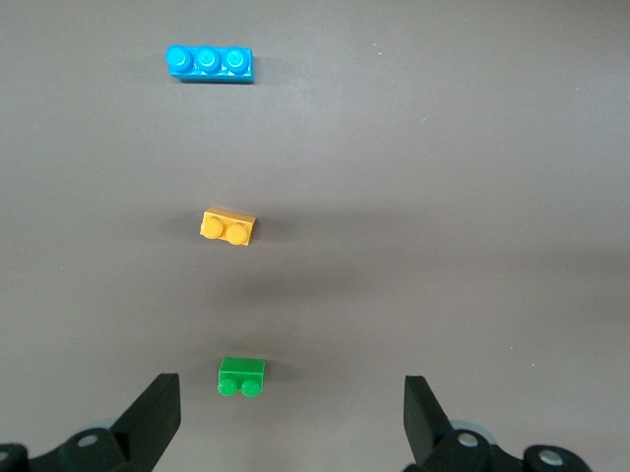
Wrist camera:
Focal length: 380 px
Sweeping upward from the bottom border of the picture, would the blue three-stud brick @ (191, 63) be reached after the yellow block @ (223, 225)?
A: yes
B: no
A

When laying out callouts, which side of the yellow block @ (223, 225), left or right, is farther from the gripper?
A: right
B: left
B

